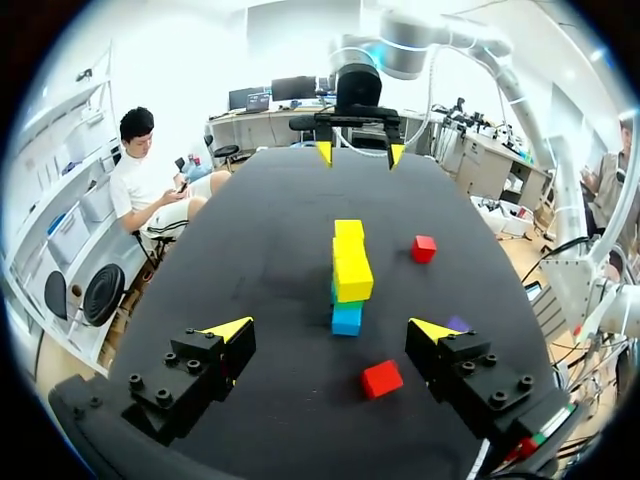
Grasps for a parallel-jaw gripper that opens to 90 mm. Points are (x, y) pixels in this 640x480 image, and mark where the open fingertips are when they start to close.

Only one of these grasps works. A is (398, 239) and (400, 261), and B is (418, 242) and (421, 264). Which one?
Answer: B

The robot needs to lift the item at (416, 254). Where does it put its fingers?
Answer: [[407, 252], [435, 254]]

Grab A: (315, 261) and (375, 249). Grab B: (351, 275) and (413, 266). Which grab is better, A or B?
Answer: A

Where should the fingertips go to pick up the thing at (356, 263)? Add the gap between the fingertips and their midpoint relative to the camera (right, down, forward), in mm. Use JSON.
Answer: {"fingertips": [[316, 266], [377, 266]], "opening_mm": 69, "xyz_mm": [20, 24, 235]}

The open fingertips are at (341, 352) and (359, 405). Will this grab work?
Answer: No

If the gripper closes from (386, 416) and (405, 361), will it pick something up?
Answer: No

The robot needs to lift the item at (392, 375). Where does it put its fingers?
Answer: [[355, 391], [401, 372]]

